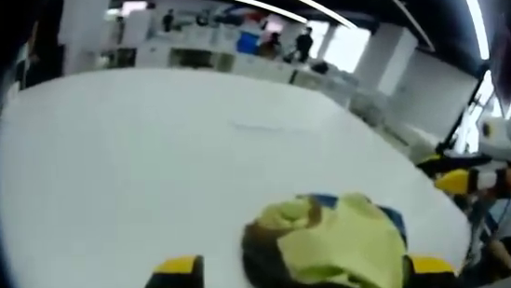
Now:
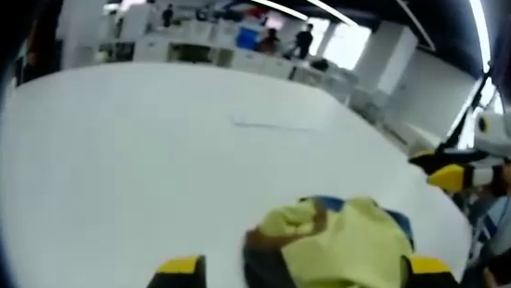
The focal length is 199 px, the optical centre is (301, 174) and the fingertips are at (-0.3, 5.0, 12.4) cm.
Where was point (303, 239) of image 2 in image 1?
[298, 231]
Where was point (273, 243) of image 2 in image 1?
[269, 235]
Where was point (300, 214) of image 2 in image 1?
[295, 210]
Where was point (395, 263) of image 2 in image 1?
[389, 257]
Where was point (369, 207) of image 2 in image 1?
[361, 203]
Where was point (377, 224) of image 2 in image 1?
[370, 219]
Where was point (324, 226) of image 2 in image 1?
[318, 220]
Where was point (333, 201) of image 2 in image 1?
[328, 199]
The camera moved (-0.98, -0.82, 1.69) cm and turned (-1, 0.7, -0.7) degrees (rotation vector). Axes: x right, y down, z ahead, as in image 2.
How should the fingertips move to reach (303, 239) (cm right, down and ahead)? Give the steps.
In image 1: (298, 231)
Lens distortion: small
Corrected for the turn = (298, 231) rotated by (1, -0.7, 0.7) degrees = (295, 227)
Disparity in y = 227 - 239 = -12 px
Pixels from centre = 227 - 174 = 53 px
Depth = (focal length × move down - pixels from centre × move ahead) / disparity = (199 × (-0.82) - 53 × 1.69) / (-12) = (-163.18 - 89.57) / (-12) = -252.75 / (-12) = 21.1 cm
Right of the camera ≈ 0.3 cm
Down from the camera ≈ 7.1 cm
Offset = (right, down, depth) - fingertips = (0.3, 7.1, 21.1) - (-0.3, 5.0, 12.4) = (0.6, 2.1, 8.7) cm
If I closed now, would that point be between the fingertips? no
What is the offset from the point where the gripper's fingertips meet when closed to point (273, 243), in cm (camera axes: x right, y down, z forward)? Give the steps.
In image 1: (269, 235)
Lens distortion: too large to triangulate
Estimated depth ≈ 21.1 cm
Right of the camera ≈ -3.2 cm
Down from the camera ≈ 7.7 cm
Offset = (right, down, depth) - fingertips = (-3.2, 7.7, 21.1) - (-0.3, 5.0, 12.4) = (-2.9, 2.7, 8.7) cm
If I closed now, would that point be between the fingertips? no
